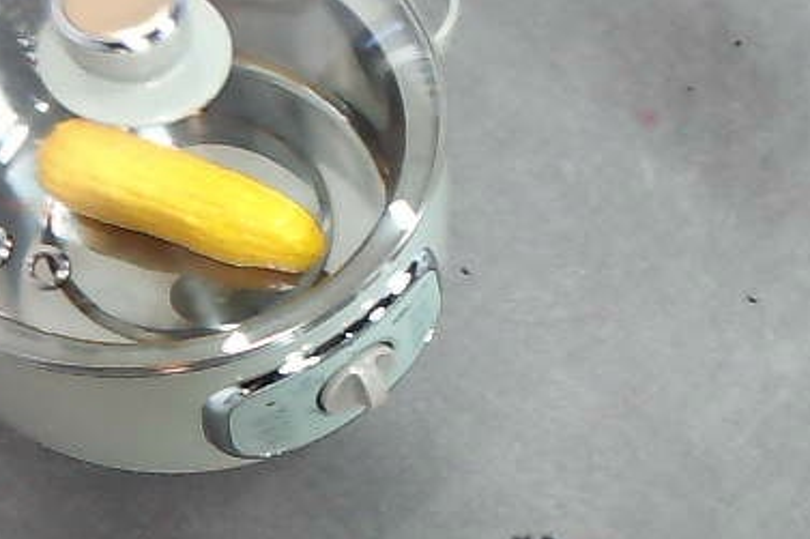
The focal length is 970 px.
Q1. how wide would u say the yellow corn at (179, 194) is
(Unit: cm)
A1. 4 centimetres

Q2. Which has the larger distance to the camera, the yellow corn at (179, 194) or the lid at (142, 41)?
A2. The yellow corn

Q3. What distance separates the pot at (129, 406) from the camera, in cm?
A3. 38 centimetres

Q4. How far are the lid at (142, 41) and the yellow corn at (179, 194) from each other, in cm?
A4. 10 centimetres

